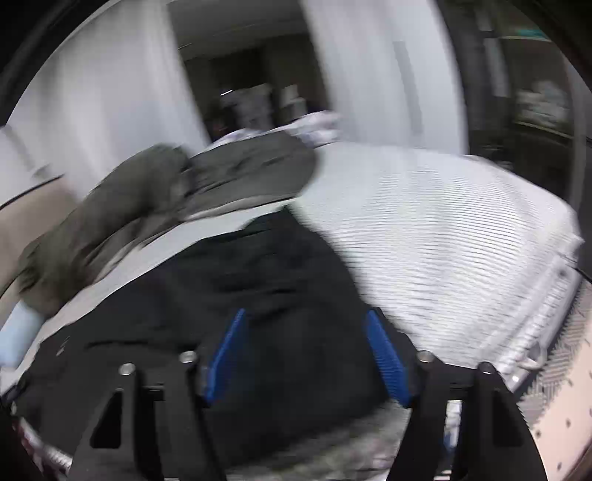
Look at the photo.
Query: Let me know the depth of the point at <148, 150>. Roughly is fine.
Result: about 0.8 m
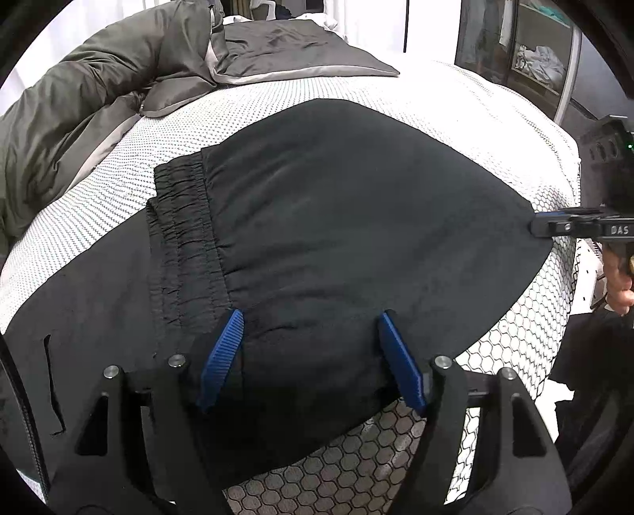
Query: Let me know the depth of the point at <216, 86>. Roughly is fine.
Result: about 0.5 m
